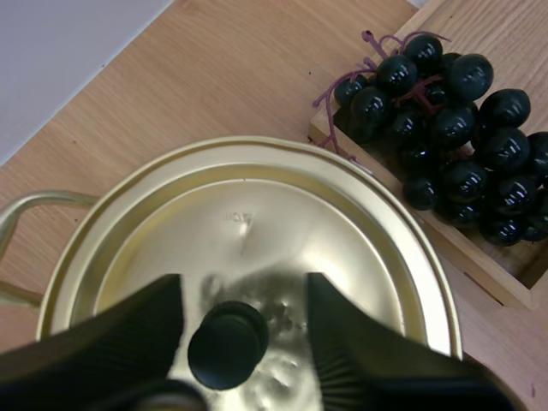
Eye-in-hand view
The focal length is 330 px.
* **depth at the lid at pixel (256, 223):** 14.6 cm
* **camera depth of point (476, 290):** 20.3 cm
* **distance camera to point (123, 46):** 24.3 cm
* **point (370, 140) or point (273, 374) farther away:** Point (370, 140)
